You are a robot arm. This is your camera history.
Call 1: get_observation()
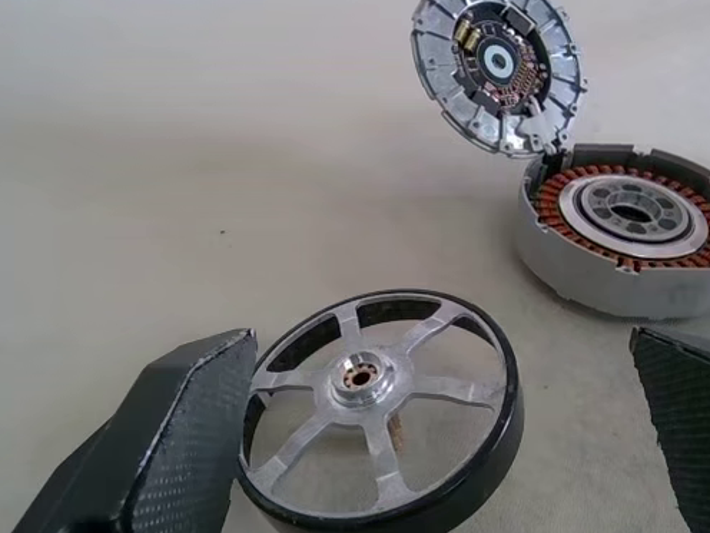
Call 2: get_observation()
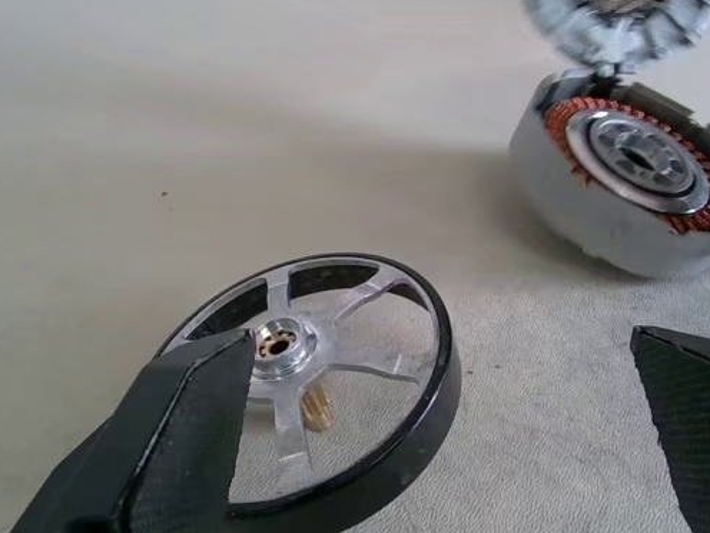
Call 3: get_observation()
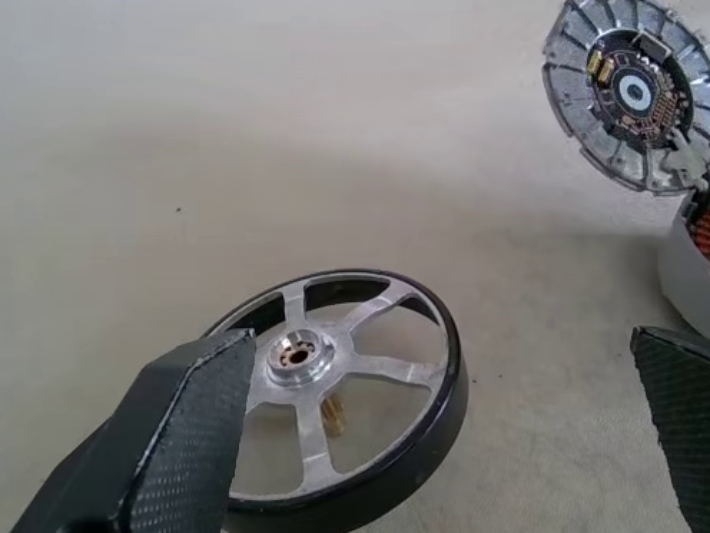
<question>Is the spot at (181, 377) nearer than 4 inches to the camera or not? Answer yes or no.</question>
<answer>yes</answer>
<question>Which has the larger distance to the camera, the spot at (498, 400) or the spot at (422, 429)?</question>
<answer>the spot at (498, 400)</answer>
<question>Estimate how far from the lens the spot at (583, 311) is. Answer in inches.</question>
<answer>7.5 inches</answer>
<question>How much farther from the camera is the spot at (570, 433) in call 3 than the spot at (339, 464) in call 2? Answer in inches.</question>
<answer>0.8 inches</answer>
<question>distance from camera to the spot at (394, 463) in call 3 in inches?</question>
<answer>4.3 inches</answer>
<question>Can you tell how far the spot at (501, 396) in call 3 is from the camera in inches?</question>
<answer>6.4 inches</answer>
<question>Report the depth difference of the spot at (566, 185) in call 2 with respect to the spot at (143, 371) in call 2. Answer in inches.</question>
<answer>4.3 inches</answer>
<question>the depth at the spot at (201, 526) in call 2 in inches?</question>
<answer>2.9 inches</answer>
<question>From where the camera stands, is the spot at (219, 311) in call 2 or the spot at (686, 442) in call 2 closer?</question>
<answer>the spot at (686, 442) in call 2</answer>
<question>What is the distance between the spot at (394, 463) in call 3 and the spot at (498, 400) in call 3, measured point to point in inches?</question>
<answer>2.4 inches</answer>
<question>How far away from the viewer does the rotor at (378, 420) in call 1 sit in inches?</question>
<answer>5.2 inches</answer>
